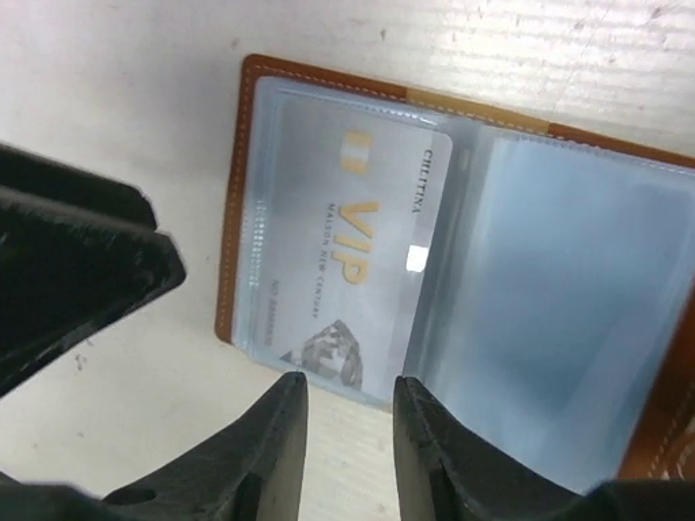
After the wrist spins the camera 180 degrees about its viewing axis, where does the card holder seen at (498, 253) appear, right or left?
left
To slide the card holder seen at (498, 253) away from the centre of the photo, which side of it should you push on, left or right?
left
